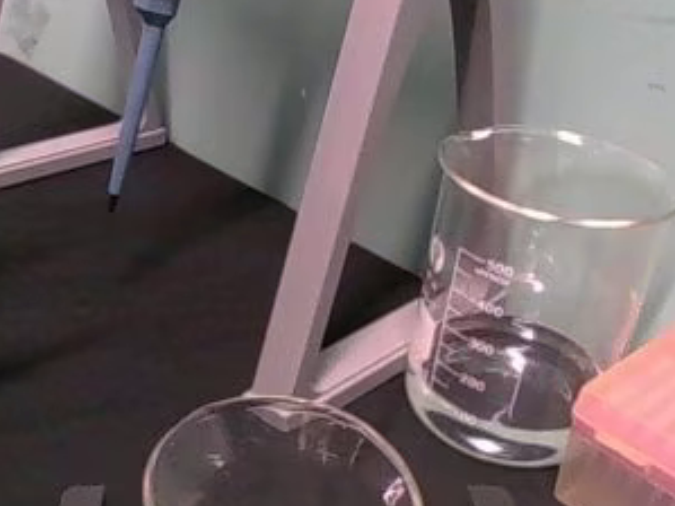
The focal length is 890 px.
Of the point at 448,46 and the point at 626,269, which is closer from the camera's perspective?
the point at 626,269

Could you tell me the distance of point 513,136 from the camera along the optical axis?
15.70 inches

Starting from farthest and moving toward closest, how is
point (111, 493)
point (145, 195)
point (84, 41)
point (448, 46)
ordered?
point (84, 41) > point (145, 195) > point (448, 46) > point (111, 493)

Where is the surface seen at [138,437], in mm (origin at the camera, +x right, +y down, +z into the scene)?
(-83, 76, 363)

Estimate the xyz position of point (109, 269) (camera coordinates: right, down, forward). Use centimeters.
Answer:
(-12.5, 0.9, 47.5)

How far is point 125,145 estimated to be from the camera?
1.311 ft

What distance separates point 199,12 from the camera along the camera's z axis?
1.897 ft

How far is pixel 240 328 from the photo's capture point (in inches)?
17.37

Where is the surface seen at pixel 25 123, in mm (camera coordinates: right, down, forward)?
(-233, -97, 642)

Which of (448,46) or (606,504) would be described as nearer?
(606,504)

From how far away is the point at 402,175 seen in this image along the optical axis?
0.498 metres

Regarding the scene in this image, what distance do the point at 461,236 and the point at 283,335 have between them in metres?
0.083

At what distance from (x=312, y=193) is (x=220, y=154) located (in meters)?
0.269

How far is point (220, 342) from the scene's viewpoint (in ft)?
1.408

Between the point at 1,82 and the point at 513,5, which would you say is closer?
the point at 513,5

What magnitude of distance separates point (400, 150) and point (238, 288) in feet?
0.384

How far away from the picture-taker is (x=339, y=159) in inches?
13.33

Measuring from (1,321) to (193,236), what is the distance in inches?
5.31

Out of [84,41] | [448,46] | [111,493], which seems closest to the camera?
[111,493]

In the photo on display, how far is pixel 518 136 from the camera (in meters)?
0.399

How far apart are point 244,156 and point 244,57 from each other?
66 mm

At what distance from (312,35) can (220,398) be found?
0.231 meters

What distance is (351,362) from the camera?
404 millimetres
